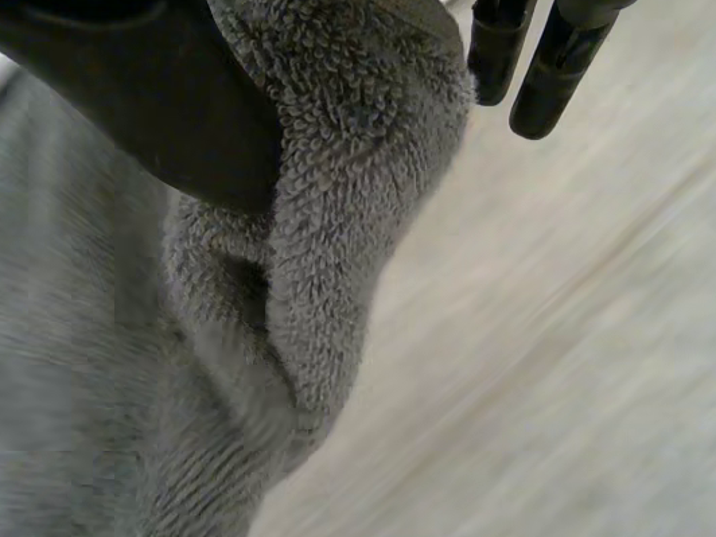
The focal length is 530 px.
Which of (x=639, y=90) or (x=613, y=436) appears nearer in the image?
(x=613, y=436)

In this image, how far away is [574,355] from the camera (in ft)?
1.878

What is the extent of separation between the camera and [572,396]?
1.811ft

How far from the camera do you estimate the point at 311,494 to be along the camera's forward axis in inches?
23.31

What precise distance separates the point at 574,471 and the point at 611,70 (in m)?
0.549

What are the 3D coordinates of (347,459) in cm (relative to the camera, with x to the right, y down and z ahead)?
(-1.2, 21.3, 59.8)

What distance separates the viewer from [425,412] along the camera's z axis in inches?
23.44

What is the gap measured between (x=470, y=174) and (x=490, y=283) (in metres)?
0.179

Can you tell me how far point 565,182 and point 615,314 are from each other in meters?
0.190

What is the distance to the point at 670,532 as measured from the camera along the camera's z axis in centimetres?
46.8

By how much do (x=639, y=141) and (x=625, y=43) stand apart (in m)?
0.192

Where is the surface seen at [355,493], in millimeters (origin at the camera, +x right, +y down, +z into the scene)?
(-3, 241, 576)

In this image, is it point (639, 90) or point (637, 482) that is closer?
point (637, 482)

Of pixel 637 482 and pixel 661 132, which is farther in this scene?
pixel 661 132

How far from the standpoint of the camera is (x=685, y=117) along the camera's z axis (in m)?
0.672

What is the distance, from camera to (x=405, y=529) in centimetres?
54.1

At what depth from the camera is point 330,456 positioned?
1.991 ft

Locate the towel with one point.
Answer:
(330,135)
